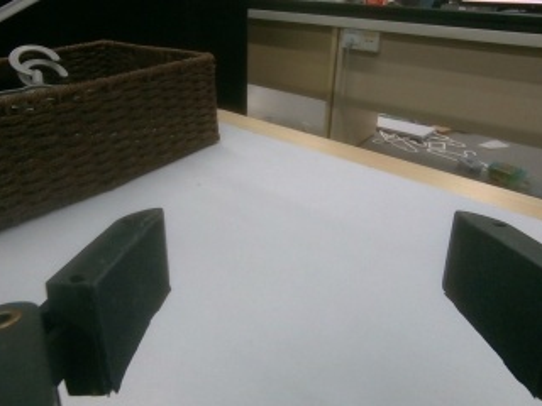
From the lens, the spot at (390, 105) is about 171.5 centimetres away.
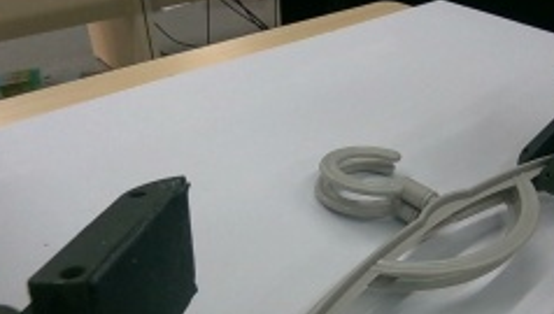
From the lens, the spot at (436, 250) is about 27.8 centimetres away.
